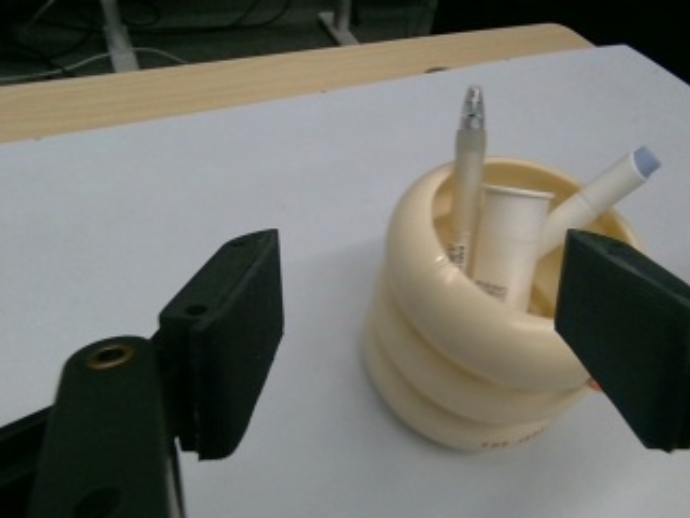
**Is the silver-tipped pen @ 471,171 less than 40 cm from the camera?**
Yes

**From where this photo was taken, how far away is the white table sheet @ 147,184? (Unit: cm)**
29.5

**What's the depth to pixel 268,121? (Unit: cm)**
34.5

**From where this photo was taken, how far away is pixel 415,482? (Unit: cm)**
19.9

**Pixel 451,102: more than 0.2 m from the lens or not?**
Yes

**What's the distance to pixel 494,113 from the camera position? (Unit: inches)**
15.3

